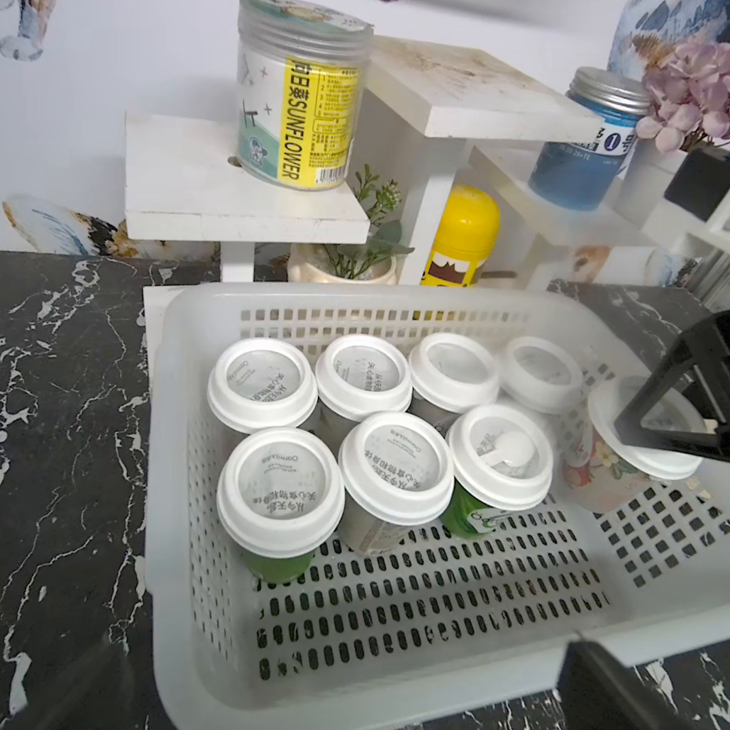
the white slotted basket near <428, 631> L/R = Right.
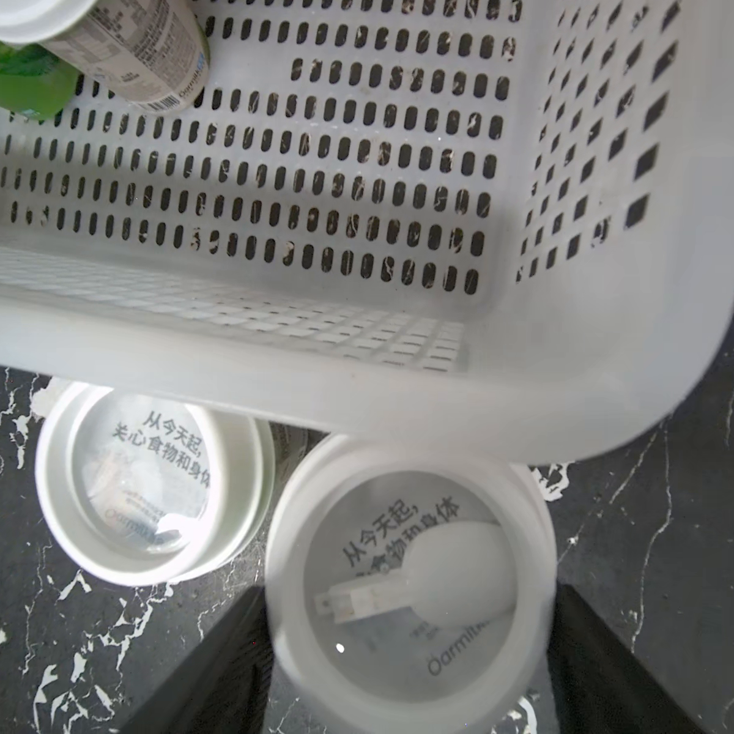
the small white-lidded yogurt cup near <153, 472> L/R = Left.
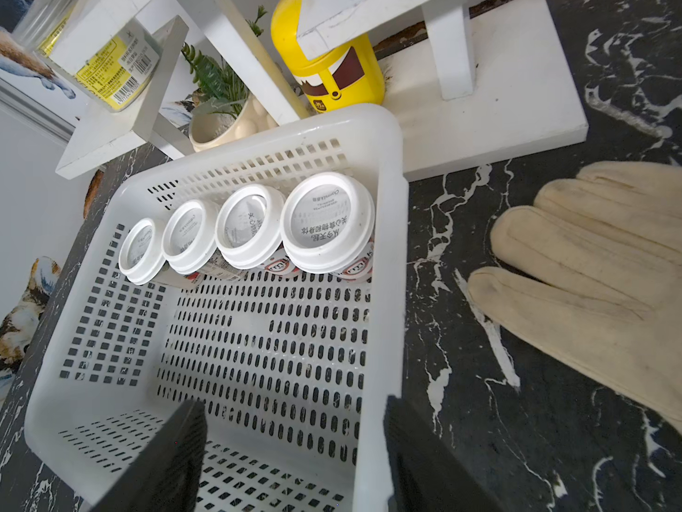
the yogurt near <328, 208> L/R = Right.
